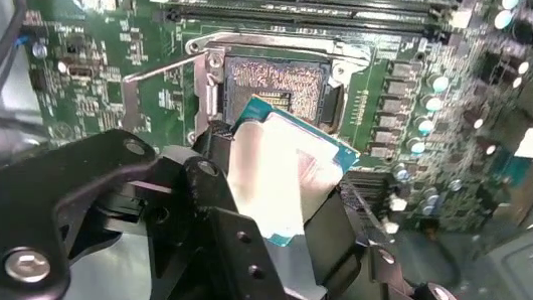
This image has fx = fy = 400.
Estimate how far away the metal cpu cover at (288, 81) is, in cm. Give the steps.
Actual span ≈ 8.8 cm
Edge pixels: (194, 83), (349, 81)
Apparent span = √((349 - 194)² + (83 - 81)²) = 155 px
Distance from the camera = focal length × actual span / apparent span = 400 × 8.8 / 155 = 22.7 cm
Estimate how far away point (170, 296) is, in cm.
9.4
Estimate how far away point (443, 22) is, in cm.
20.1
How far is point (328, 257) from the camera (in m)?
0.133
